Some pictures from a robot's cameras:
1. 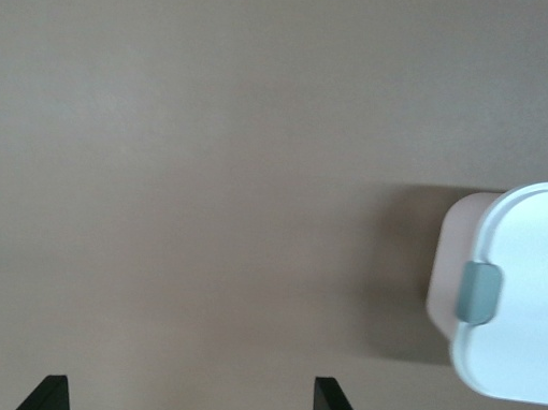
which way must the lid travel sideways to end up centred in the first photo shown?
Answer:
Left
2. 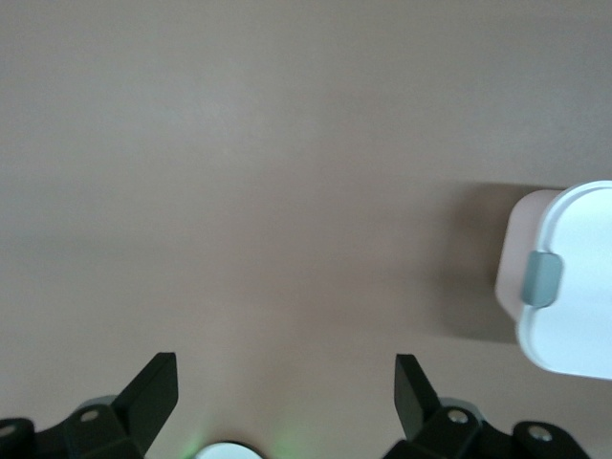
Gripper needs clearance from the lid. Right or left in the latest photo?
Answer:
Left
